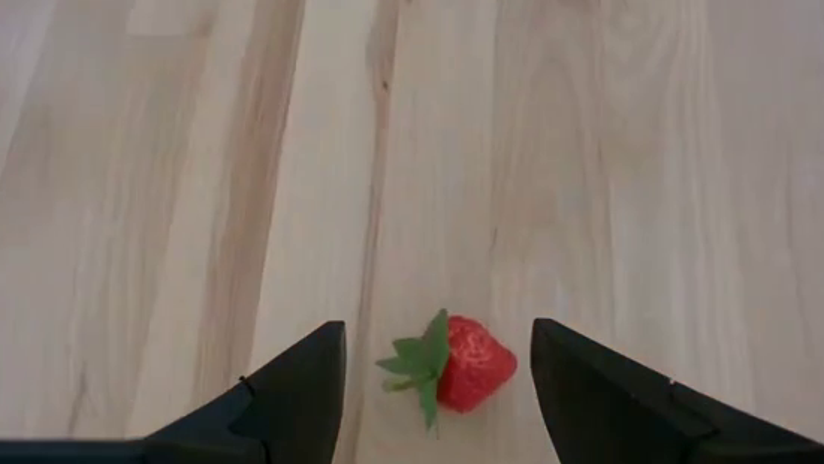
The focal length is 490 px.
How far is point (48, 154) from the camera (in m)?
0.233
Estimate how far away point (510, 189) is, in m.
0.201
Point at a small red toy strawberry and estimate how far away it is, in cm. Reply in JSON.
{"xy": [453, 361], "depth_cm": 15.7}
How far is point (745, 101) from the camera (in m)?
0.200
